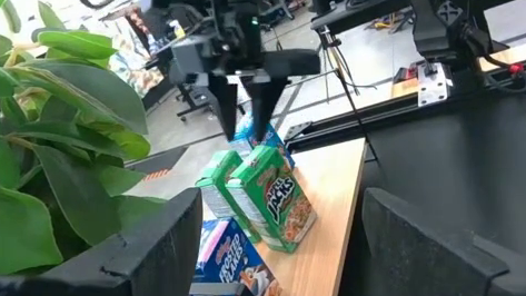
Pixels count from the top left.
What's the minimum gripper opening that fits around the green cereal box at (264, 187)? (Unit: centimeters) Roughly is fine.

8 cm.

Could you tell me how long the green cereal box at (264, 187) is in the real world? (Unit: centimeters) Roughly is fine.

13 cm.

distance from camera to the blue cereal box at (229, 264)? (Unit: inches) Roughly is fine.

14 in.

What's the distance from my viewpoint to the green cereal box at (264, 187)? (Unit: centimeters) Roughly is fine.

46 cm.

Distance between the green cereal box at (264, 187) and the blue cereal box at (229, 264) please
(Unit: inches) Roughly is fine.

5 in.

